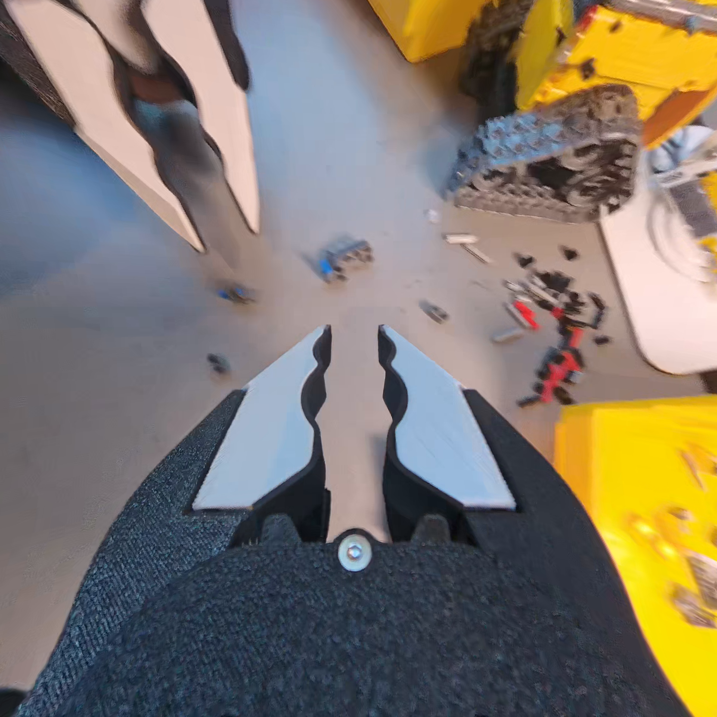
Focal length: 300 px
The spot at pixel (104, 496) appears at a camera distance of 17.7 cm.
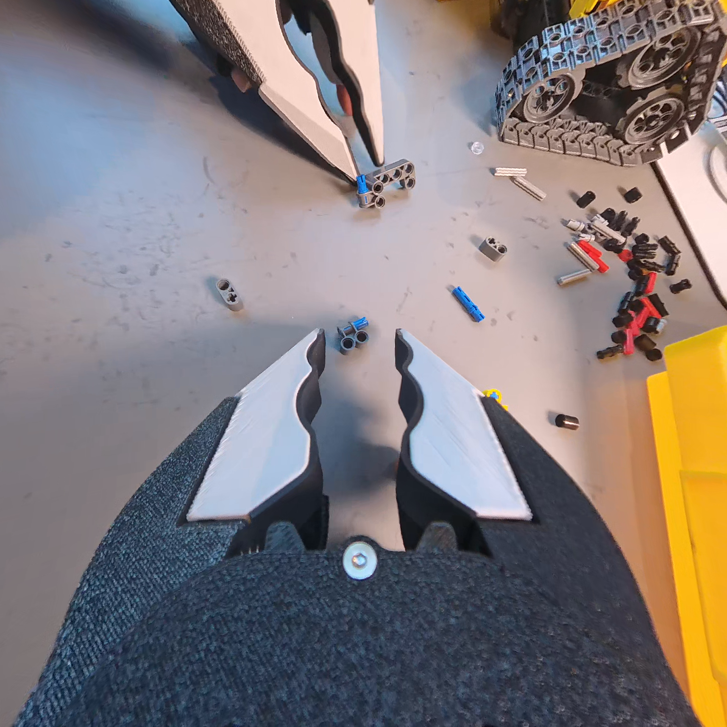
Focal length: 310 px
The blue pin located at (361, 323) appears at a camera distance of 16.0 cm.
